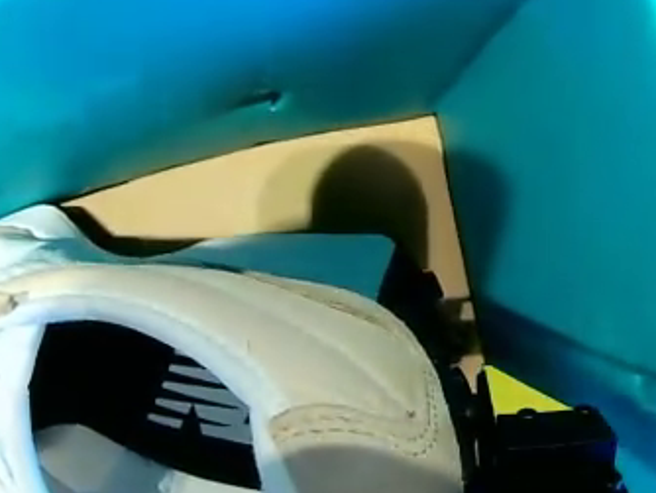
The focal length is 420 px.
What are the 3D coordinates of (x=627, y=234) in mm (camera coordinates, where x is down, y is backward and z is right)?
(-2, -65, 58)

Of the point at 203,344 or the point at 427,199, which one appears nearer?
the point at 203,344

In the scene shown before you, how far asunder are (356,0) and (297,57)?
2.8cm

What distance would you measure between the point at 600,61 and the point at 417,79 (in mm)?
78

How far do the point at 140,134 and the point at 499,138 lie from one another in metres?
0.120

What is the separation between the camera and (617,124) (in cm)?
6.0

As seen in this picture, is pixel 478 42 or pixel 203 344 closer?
pixel 203 344

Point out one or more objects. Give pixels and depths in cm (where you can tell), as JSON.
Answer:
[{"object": "shoe", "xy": [342, 403]}, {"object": "box wall", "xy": [617, 165], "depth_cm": 6.3}]

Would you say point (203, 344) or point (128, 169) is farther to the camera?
point (128, 169)

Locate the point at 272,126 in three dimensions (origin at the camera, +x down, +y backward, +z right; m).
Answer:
(-0.045, -0.155, -0.023)

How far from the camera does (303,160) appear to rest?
17.7 cm

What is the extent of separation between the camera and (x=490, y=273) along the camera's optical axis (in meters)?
0.149

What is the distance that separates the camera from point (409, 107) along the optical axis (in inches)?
6.32

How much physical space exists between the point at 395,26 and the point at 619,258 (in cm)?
7.6

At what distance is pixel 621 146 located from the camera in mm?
61

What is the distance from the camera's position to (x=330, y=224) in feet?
0.579

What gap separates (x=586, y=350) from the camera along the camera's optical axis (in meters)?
0.090

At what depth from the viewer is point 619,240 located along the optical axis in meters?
0.068
